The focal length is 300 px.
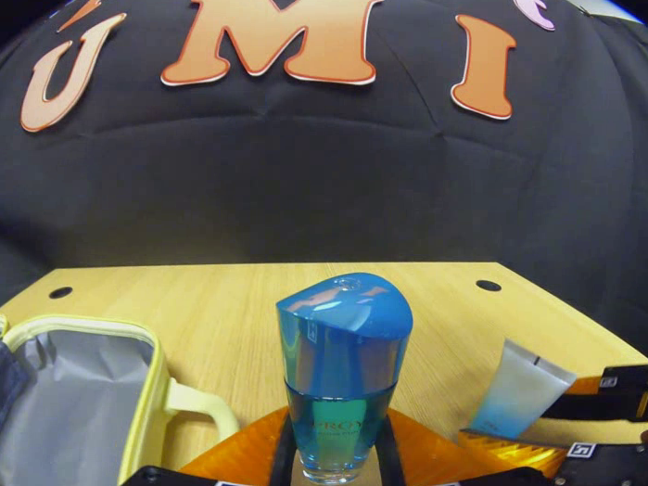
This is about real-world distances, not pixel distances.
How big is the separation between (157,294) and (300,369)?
1.484 ft

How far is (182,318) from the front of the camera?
1.216 feet

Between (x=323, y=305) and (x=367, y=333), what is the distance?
15 millimetres

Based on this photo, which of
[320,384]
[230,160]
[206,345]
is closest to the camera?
[320,384]

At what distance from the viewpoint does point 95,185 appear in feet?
1.458

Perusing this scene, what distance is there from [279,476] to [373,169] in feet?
1.705

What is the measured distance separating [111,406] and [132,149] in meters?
0.473

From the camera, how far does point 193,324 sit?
359 mm

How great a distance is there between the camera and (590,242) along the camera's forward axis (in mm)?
638

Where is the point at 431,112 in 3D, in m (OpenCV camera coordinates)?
(0.193, -0.284, 0.476)

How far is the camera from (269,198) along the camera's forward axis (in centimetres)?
51.8

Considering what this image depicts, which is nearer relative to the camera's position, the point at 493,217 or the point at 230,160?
the point at 230,160

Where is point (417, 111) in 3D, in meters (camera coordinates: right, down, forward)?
(0.165, -0.280, 0.475)

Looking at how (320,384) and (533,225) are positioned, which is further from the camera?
(533,225)

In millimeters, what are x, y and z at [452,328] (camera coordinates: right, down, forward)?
(175, 128, 354)

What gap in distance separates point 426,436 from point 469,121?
0.587 metres

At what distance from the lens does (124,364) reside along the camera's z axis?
222mm

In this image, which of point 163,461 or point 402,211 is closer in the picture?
point 163,461

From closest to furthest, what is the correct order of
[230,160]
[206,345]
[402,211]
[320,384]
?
[320,384] < [206,345] < [230,160] < [402,211]

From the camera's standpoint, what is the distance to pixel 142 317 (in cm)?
36.6

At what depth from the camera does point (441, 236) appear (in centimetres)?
58.3

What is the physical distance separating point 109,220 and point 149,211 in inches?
4.02

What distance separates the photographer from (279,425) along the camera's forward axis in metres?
0.108
